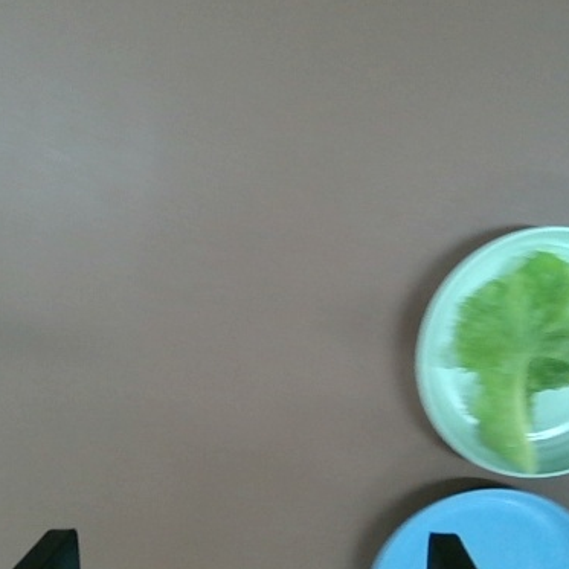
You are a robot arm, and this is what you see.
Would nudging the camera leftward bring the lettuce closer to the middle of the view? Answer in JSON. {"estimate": "no"}
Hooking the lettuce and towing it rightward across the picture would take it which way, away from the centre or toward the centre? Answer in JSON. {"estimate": "away from the centre"}
